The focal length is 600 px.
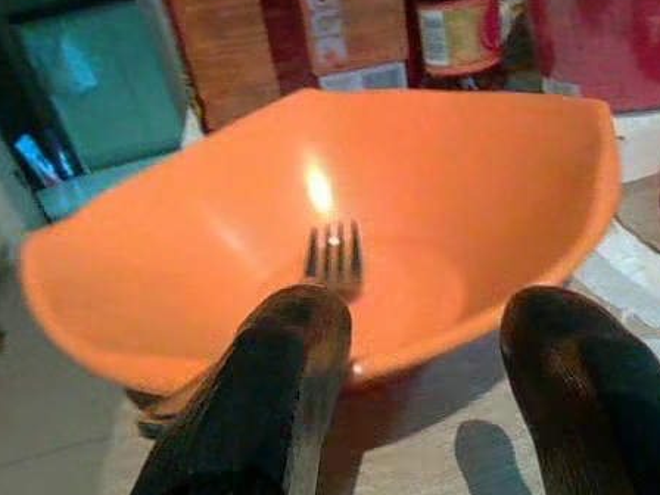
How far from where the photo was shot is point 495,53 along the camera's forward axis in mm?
394

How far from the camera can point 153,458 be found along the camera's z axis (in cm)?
6.7

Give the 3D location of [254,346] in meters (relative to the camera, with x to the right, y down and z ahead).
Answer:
(-0.010, 0.013, 0.078)

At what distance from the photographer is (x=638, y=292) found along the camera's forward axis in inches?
8.10

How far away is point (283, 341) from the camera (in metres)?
0.08

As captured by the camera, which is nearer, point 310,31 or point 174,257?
point 174,257

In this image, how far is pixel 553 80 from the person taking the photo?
36.3 cm

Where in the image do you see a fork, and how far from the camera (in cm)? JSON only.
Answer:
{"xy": [332, 255], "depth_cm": 25.2}

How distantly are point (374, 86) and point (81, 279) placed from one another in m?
0.30

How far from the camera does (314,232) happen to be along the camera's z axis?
0.26 meters

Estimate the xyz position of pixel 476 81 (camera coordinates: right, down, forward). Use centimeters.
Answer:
(9.9, -11.2, 39.9)

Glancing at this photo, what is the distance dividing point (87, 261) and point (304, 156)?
106 mm

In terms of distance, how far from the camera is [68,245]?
214 mm

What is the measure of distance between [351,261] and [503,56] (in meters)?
0.24

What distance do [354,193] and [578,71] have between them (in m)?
0.17

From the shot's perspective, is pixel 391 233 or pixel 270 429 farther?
pixel 391 233

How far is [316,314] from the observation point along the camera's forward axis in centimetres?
9.3
